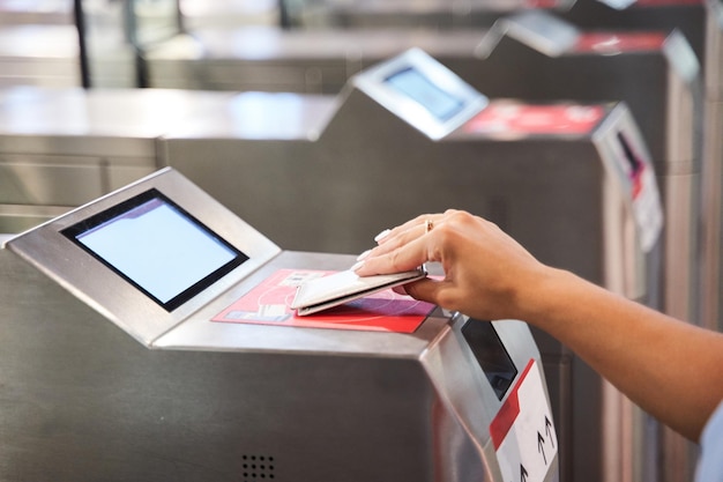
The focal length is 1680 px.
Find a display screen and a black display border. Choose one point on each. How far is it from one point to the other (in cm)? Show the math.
Display screen: pixel (157, 247), depth ≈ 159.9 cm
Black display border: pixel (134, 204), depth ≈ 162.8 cm
Gap in the image plane ≈ 5.0 cm
Depth gap = 162.8 - 159.9 = 2.9 cm
Total distance = √(gap in the image plane² + depth gap²) = √(5.0² + 2.9²) = 5.8 cm
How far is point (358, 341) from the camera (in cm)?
147.5
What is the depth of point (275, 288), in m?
1.619
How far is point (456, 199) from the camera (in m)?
2.217
